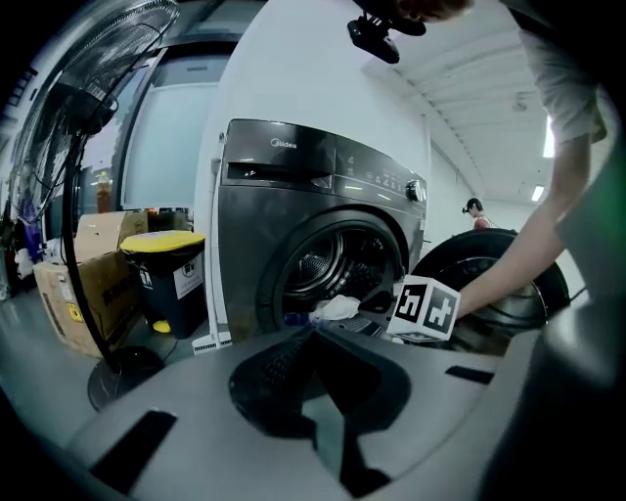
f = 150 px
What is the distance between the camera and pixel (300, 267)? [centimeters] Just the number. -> 81.9
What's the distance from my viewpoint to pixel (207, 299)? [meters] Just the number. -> 0.463
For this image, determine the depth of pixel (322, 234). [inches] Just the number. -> 12.0
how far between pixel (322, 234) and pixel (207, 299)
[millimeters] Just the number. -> 483
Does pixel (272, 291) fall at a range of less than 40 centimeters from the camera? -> Yes.
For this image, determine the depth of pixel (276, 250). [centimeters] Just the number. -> 26.9
